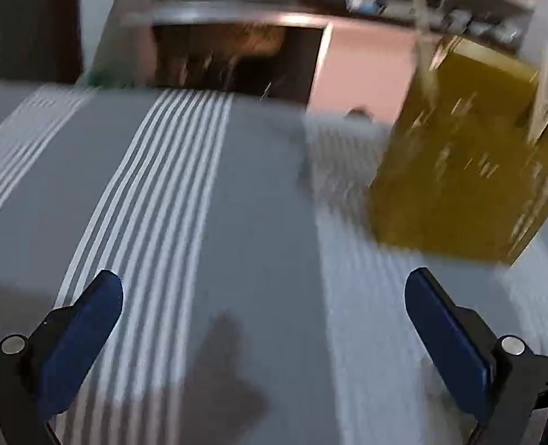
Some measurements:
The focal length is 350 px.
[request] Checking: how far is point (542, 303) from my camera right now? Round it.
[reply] Along the camera's viewing axis, point (542, 303) is 25 centimetres out.
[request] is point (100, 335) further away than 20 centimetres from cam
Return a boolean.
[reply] false
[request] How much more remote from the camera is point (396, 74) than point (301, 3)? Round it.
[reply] In this image, point (396, 74) is behind point (301, 3) by roughly 24 centimetres.
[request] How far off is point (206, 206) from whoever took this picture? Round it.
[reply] Looking through the camera, point (206, 206) is about 27 centimetres away.
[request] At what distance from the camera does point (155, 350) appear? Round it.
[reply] In camera coordinates, point (155, 350) has a depth of 19 centimetres.
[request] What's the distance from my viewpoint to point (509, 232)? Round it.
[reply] The camera is separated from point (509, 232) by 25 centimetres.
